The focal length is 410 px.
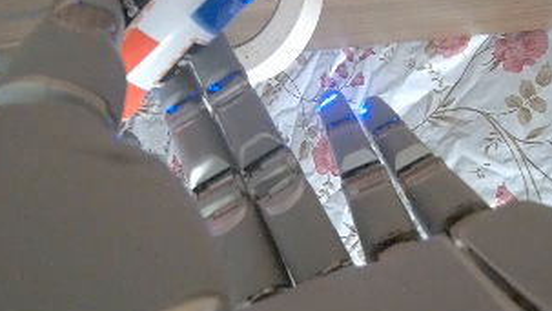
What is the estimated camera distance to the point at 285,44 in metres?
0.255

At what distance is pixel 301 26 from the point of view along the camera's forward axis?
9.96 inches

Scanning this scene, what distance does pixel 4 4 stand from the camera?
52.3 centimetres

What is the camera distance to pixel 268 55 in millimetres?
259

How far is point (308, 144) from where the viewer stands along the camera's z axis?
0.621 m

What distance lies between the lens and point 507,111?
469 millimetres

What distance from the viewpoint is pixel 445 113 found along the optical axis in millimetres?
517

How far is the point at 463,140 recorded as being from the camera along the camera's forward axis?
0.497 metres

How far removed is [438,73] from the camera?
52.5 cm

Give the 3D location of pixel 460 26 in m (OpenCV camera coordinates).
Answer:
(0.223, -0.143, 0.472)
